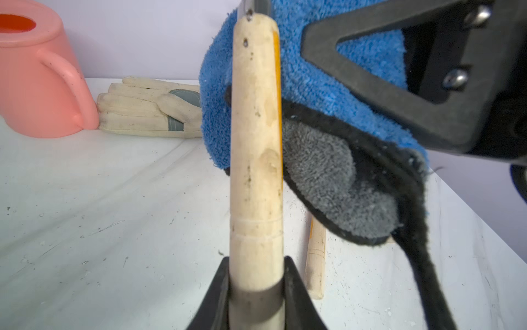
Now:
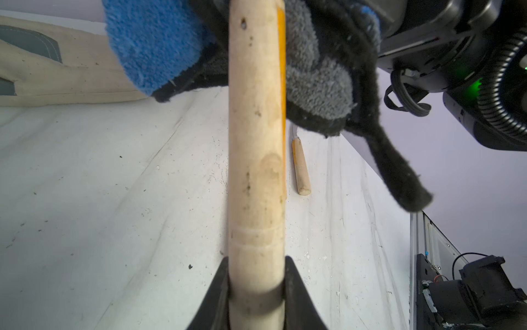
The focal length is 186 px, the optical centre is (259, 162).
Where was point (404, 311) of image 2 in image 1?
out of view
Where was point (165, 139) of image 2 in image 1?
hidden
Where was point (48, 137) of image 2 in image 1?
[194, 158]
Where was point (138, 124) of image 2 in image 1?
hidden
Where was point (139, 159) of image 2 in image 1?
hidden
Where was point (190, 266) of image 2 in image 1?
hidden
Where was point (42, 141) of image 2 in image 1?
[191, 160]
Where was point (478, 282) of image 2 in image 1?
out of view
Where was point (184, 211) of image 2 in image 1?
hidden
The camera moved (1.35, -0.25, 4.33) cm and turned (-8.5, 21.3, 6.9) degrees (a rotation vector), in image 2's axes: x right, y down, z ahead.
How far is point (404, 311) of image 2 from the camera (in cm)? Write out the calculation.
In image 1: out of view, so can't triangulate
Depth by eye ≈ 33.3 cm
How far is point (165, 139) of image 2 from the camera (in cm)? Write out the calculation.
In image 1: hidden, so can't triangulate
Depth by eye ≈ 26.5 cm
